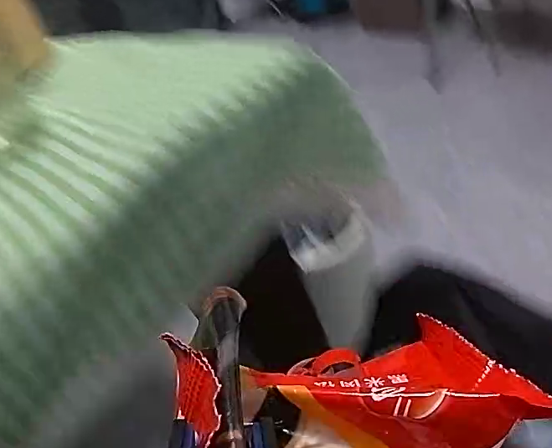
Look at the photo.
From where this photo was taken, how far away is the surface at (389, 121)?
Around 1.63 m
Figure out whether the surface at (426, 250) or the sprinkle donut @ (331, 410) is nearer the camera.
I don't see the sprinkle donut anywhere in the frame.
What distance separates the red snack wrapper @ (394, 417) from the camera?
Around 0.12 m
